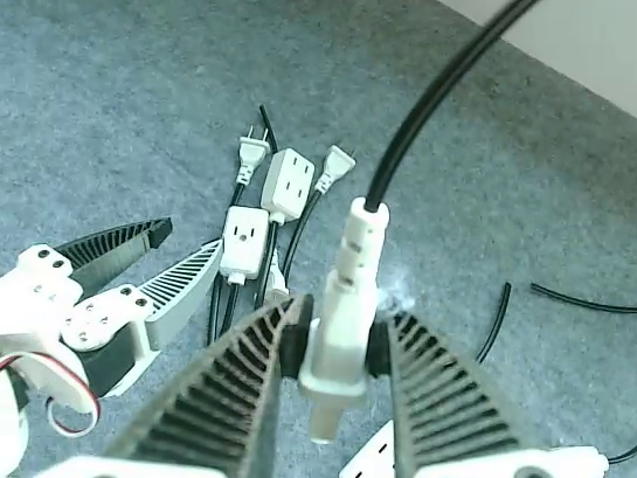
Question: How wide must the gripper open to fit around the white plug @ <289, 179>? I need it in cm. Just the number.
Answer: 3

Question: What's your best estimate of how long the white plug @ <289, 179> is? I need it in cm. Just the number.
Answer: 6

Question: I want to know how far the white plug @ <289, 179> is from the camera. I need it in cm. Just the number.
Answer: 40

